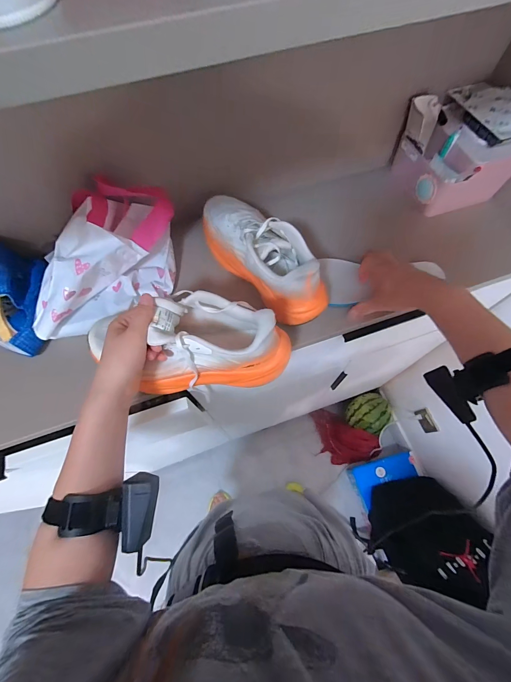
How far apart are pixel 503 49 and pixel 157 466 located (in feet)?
4.23

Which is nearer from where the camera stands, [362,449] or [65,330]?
[65,330]

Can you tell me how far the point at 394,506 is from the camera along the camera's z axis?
1237 millimetres

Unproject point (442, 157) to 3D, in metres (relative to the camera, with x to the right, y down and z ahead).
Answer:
(0.314, -0.308, 0.496)

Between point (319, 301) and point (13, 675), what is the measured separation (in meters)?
0.45

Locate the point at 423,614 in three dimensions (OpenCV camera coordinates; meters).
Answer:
(0.135, 0.221, 0.238)

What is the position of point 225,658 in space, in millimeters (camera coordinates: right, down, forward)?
(-20, 211, 196)

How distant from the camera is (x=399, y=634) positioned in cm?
19.9

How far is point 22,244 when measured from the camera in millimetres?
493

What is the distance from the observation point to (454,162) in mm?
499

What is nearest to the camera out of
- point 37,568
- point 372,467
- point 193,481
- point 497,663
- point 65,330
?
point 497,663

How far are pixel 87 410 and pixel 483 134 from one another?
0.70 m

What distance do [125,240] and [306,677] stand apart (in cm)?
48.1

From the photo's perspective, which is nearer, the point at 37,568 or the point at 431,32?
the point at 37,568

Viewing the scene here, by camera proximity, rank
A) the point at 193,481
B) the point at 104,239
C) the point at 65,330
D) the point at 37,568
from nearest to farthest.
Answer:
the point at 37,568 → the point at 104,239 → the point at 65,330 → the point at 193,481

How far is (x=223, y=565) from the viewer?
37.1 centimetres

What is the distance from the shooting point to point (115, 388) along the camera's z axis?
314mm

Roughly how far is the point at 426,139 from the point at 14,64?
0.63 metres

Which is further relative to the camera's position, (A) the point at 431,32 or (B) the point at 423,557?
(B) the point at 423,557

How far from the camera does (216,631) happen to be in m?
0.21

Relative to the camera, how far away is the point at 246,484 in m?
1.45

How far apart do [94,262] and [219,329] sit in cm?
19.5

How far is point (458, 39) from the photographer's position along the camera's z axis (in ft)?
1.50
